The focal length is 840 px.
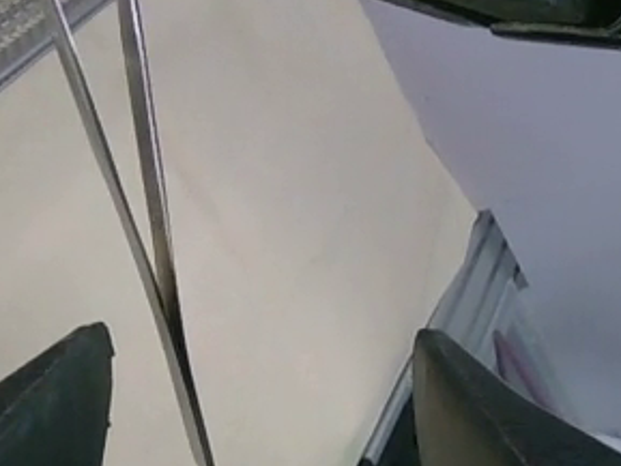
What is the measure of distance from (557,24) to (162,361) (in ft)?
1.166

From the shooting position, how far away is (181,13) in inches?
20.20

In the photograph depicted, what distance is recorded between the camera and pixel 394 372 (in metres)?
0.623

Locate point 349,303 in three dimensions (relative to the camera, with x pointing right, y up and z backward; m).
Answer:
(0.027, -0.050, -0.593)

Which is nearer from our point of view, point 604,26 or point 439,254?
point 604,26

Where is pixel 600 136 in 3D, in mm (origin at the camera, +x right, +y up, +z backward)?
(239, 79, -696)

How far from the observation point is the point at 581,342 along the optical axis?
2.717 ft

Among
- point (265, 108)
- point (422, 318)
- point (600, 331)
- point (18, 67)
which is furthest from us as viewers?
point (600, 331)

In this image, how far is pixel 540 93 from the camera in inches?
27.32

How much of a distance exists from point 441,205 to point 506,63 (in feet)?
0.426

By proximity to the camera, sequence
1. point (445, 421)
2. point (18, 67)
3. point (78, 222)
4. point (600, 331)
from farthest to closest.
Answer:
point (600, 331) > point (78, 222) > point (18, 67) > point (445, 421)

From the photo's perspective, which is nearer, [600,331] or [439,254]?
[439,254]

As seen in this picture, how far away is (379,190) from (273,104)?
12.7 centimetres

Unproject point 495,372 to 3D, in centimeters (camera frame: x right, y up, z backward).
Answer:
(16.4, -12.4, -75.0)

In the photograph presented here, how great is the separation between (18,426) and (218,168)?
0.418 meters

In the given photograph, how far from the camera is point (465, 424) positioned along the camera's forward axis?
102mm

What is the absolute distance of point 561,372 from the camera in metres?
0.862

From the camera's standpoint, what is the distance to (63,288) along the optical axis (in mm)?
408

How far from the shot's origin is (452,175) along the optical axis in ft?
2.492

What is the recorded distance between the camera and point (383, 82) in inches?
27.17

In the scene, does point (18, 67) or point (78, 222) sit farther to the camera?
point (78, 222)

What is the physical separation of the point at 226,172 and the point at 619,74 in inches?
13.20

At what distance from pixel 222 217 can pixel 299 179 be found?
0.087 m
